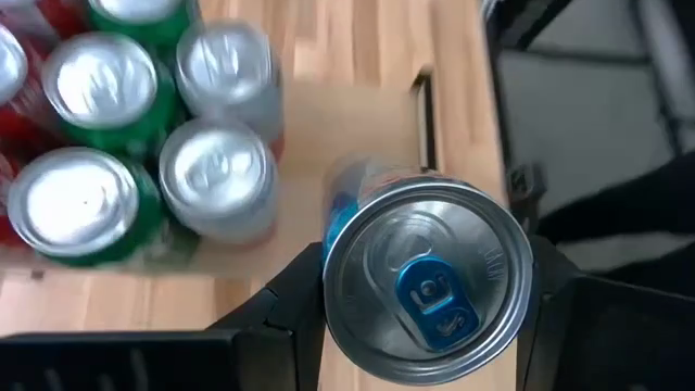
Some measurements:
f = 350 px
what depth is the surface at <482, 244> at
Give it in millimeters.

about 86 mm

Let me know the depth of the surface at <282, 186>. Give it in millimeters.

about 322 mm

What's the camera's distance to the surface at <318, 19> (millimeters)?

about 557 mm

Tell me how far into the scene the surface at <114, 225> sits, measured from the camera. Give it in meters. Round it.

about 0.17 m

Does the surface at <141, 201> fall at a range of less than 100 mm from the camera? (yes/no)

no

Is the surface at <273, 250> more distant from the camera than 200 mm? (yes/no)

yes

